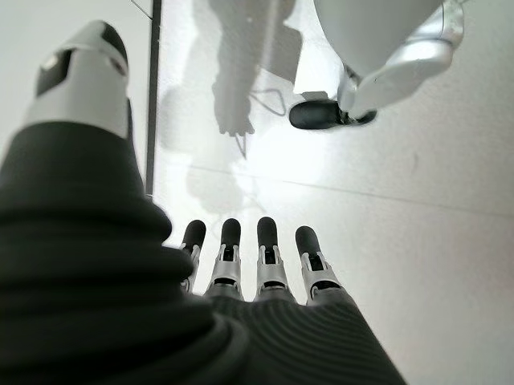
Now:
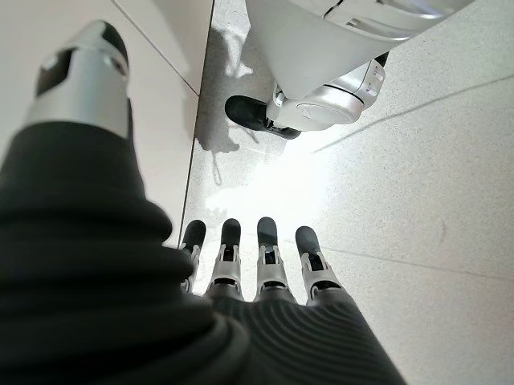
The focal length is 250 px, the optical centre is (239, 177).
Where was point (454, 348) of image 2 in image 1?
[424, 280]
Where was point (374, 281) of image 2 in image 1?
[343, 214]
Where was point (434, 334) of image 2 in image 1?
[403, 266]
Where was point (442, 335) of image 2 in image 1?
[412, 267]
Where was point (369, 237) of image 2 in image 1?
[338, 171]
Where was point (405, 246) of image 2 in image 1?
[374, 179]
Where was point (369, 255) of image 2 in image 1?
[337, 189]
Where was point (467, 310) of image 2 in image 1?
[439, 242]
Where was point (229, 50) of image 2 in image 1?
out of view
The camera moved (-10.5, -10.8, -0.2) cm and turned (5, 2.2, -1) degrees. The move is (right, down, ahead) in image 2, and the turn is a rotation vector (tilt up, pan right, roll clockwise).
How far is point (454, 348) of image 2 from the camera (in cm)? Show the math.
Same point in image 1: (424, 280)
Lens distortion: too large to triangulate
Estimated depth ≈ 67.7 cm
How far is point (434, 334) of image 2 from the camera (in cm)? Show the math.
Same point in image 1: (403, 266)
Lens distortion: too large to triangulate
Estimated depth ≈ 67.2 cm
